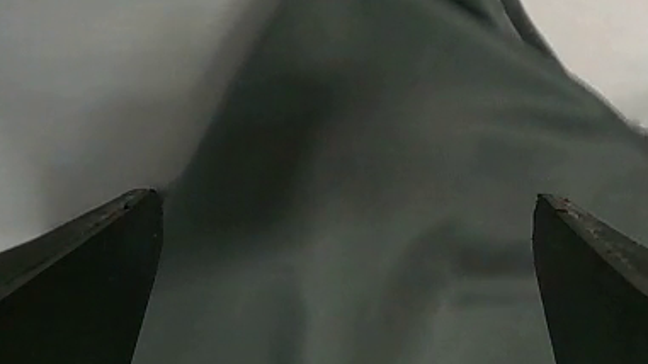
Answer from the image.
From the wrist camera view, how far is the fabric at (x=344, y=313) from the fingertips? Tell me briefly. From the fingertips, the distance to the fabric at (x=344, y=313) comes to 12.1 cm.
